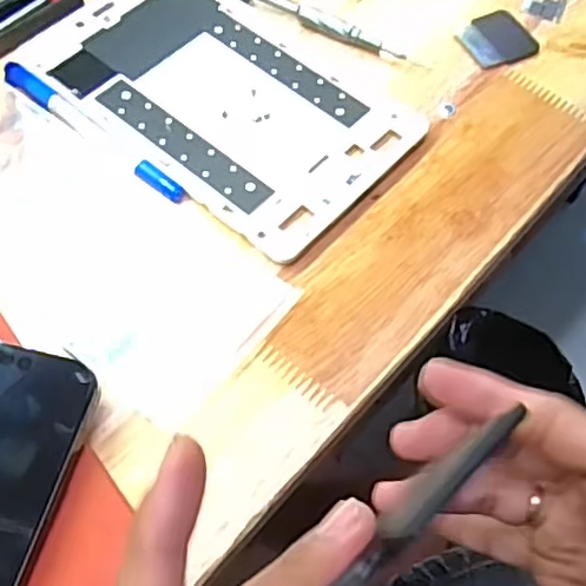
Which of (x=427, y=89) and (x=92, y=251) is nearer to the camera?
(x=92, y=251)

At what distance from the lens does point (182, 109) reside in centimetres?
39.2

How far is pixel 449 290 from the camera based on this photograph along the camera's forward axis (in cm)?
34.9

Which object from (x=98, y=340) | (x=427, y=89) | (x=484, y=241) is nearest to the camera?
(x=98, y=340)

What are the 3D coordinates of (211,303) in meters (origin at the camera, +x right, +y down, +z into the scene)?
(-0.039, 0.005, 0.341)

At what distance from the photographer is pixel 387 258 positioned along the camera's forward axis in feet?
1.172

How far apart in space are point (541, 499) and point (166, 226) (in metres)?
0.213

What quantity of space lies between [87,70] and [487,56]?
23.1 cm

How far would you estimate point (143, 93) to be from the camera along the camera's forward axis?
39.7cm

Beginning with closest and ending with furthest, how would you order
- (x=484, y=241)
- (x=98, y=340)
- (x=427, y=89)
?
1. (x=98, y=340)
2. (x=484, y=241)
3. (x=427, y=89)

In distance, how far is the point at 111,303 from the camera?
1.111 feet

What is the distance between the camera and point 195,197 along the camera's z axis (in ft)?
1.201

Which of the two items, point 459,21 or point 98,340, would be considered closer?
point 98,340

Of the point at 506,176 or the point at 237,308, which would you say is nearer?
the point at 237,308

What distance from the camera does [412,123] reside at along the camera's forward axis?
393 millimetres

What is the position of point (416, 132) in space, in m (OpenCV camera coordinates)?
(0.067, -0.087, 0.390)

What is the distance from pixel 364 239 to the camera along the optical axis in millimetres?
361

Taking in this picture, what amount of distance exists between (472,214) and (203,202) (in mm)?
139

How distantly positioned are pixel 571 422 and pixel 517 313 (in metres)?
0.939

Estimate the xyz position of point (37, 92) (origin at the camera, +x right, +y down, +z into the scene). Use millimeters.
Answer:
(-137, -107, 387)

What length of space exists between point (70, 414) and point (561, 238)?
42.08 inches

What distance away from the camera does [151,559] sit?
16.1 cm

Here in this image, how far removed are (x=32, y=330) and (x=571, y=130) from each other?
0.305 metres
